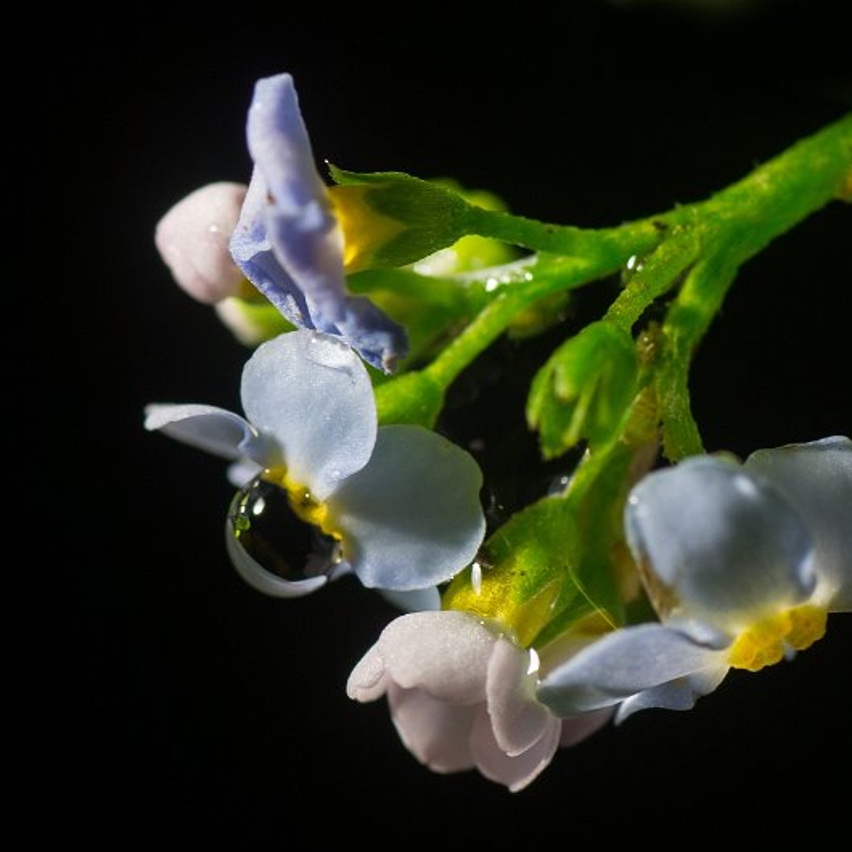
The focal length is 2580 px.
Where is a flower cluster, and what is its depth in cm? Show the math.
Location: (423, 497)
Edges: (159, 246), (790, 658)
Span in pixels = √((790 − 159)² + (658 − 246)²) = 754 px
Actual span ≈ 1.2 cm
Distance = focal length × actual span ÷ span in pixels = 2580 × 1.2 ÷ 754 = 4.1 cm
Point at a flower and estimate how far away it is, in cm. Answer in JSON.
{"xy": [748, 568], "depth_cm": 3.9}
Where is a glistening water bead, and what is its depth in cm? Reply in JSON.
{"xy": [280, 534], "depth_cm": 4.5}
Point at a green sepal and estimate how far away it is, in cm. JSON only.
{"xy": [584, 389], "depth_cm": 4.0}
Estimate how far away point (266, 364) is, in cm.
4.2
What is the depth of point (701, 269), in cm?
4.5
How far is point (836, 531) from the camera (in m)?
0.041
